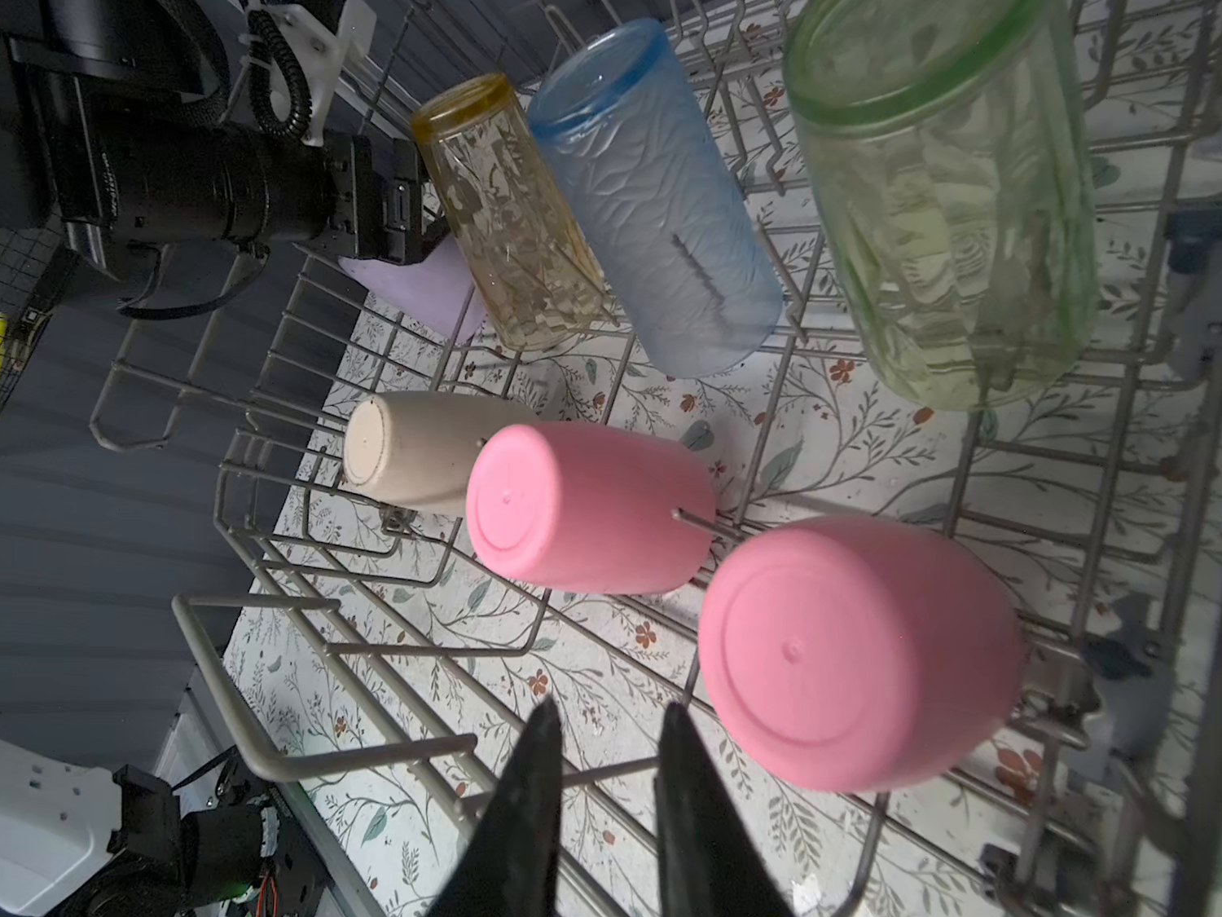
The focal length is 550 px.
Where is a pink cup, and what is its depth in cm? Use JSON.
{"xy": [580, 493], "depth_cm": 21.5}
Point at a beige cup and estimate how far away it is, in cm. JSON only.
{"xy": [417, 435], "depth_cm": 28.7}
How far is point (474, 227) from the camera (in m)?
0.304
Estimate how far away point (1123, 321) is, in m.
0.230
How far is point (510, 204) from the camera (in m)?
0.303
